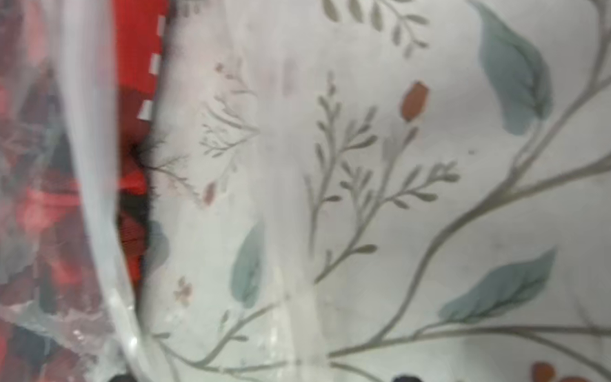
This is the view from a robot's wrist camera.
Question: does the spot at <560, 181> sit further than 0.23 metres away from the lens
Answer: No

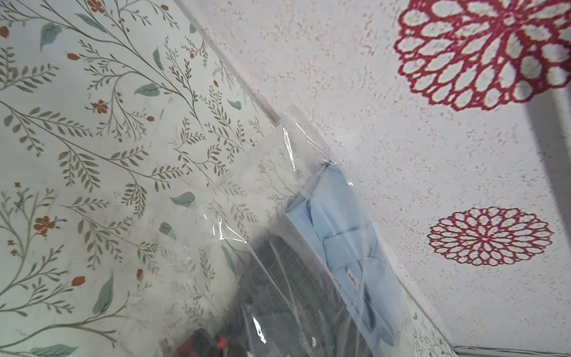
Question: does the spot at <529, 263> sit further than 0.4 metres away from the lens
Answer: Yes

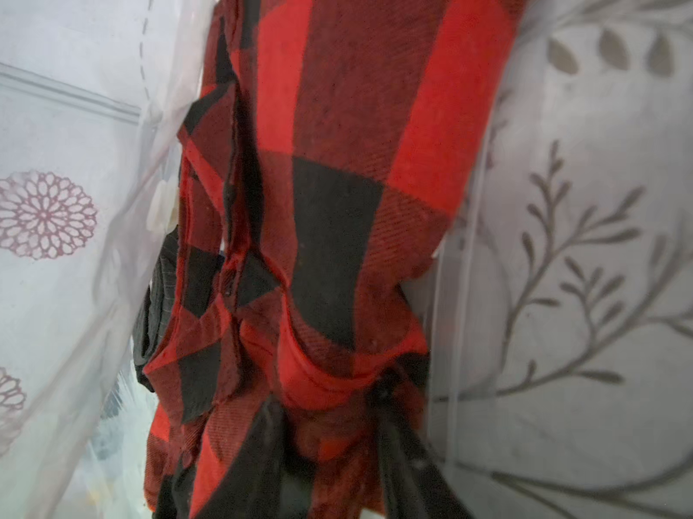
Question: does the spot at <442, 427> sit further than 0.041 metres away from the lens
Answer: Yes

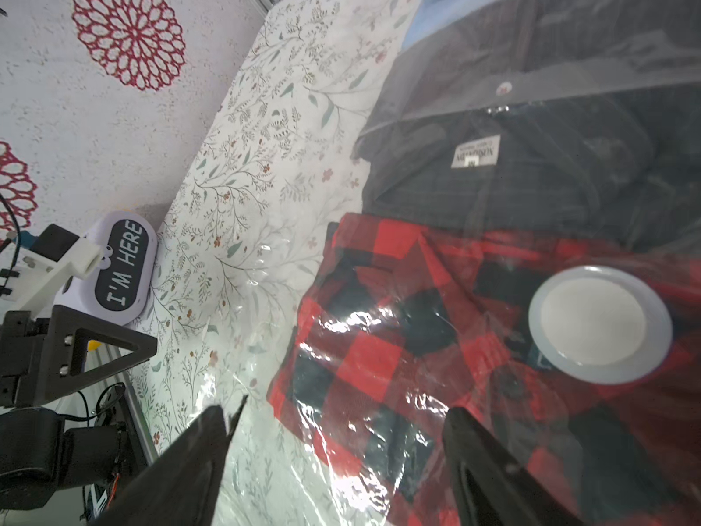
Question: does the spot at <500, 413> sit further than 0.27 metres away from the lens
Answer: No

